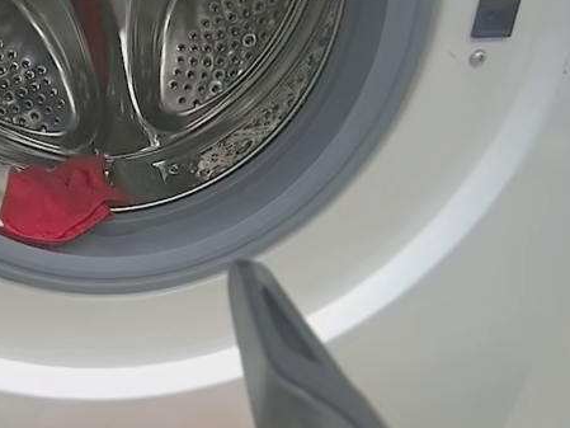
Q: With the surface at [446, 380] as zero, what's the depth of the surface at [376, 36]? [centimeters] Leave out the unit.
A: -15.3
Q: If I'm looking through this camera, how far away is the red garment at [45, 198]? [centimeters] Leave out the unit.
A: 35.2
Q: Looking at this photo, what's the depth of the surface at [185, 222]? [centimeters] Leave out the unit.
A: 38.7
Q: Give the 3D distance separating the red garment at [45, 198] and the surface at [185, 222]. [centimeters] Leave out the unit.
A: 8.8
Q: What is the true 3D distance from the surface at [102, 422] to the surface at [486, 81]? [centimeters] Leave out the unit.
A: 32.6
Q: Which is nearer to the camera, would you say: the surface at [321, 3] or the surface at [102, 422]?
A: surface at [321, 3]
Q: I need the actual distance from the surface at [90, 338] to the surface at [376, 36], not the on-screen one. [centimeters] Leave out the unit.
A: 24.7
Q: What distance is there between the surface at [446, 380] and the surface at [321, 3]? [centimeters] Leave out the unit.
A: 29.6
